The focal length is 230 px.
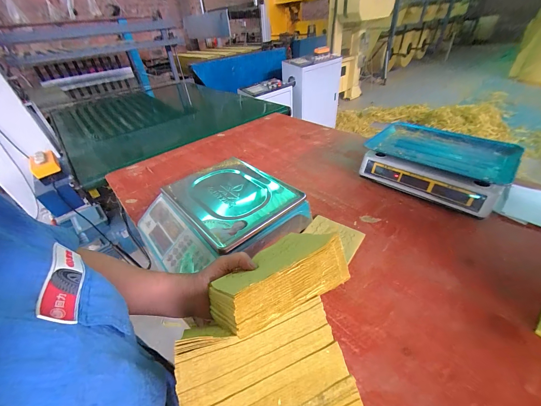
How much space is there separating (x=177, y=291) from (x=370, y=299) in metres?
0.328

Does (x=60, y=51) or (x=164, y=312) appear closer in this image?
(x=164, y=312)

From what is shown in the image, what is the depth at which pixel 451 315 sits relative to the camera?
37.9 cm

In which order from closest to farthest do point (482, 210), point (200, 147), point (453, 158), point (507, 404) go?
point (507, 404) < point (482, 210) < point (453, 158) < point (200, 147)

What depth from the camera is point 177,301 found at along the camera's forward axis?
1.061ft

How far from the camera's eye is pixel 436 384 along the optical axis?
1.036 ft

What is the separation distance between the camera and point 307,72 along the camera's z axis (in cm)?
245.3

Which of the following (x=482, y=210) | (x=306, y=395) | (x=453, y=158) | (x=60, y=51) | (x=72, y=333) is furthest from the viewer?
(x=60, y=51)

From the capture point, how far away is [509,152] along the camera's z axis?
58.5cm

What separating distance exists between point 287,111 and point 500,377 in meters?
1.322

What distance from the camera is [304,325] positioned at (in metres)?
0.252

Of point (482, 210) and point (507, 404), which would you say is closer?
point (507, 404)

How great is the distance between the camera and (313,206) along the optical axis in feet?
2.109

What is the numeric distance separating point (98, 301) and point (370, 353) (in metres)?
0.368

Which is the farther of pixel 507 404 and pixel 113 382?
pixel 507 404

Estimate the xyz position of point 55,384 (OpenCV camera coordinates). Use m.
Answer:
(-0.141, 0.120, 0.151)

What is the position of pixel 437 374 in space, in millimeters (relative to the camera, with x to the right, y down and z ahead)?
(235, 241, 323)

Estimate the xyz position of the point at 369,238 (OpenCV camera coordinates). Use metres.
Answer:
(0.230, 0.081, 0.535)

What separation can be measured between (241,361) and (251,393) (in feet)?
0.095

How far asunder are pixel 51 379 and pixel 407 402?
388 millimetres

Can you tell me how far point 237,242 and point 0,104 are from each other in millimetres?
1370

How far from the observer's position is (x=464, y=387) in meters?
0.309

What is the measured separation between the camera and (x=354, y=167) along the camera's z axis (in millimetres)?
798
